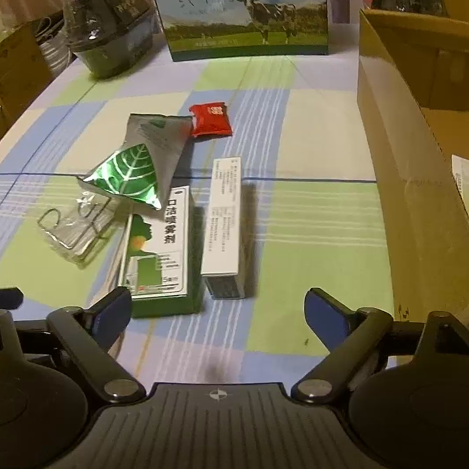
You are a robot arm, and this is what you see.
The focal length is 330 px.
Can I get the width of the red sachet @ column 209, row 116 in cm? -> Roughly 4.1 centimetres.
Distance from the red sachet @ column 209, row 116 to the green leaf pouch @ column 138, row 172 in cm? -> Roughly 13.9 centimetres.
For the green leaf pouch @ column 138, row 172 and the red sachet @ column 209, row 116, which is farther from the camera? -> The red sachet.
